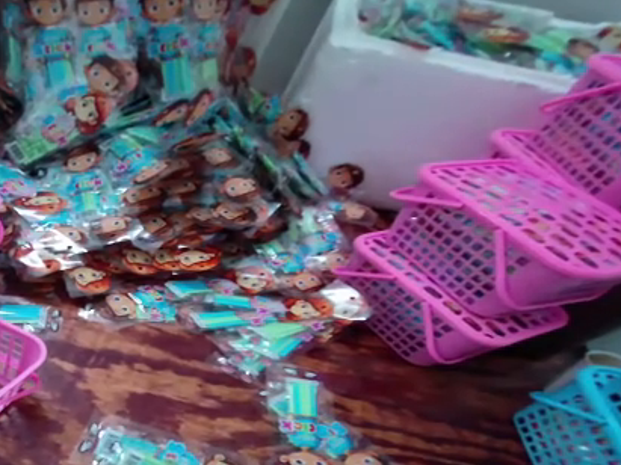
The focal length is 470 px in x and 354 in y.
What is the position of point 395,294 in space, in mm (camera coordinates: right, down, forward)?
(89, 91, 597)

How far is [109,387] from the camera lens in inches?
15.67

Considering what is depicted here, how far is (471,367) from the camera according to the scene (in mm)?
659

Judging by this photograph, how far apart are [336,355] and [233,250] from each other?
0.215 metres

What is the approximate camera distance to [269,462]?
0.408 m

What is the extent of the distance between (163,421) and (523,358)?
1.618ft

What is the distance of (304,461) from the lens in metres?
0.418

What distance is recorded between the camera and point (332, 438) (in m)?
0.455

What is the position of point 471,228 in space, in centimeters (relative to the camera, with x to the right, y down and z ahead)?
(13.2, 0.4, 54.9)

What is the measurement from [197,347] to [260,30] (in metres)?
0.574

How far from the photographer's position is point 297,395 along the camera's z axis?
0.475m

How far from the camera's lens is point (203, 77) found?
2.158 feet

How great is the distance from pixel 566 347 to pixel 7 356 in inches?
27.90

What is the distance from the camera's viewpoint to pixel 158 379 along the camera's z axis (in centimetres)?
43.4

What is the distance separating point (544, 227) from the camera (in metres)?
0.538

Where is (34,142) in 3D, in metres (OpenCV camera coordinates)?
(-0.314, -0.160, 0.565)
